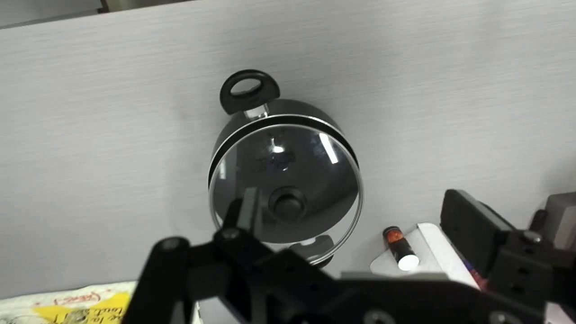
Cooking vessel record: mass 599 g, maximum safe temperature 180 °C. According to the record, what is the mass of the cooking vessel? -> 599 g
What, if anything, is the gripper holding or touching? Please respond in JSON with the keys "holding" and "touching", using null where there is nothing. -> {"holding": null, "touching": null}
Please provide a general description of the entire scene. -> The photo looks down on a pale, light grey surface, on which stands a dark pot with black handles and a transparent lid. A yellow and white printed item lies at the lower left, while a small dark cylindrical object with a white end and some white items are at the lower right. Parts of a black gripper extend into view along the bottom edge.
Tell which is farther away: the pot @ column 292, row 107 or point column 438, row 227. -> Point column 438, row 227.
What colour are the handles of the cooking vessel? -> Black
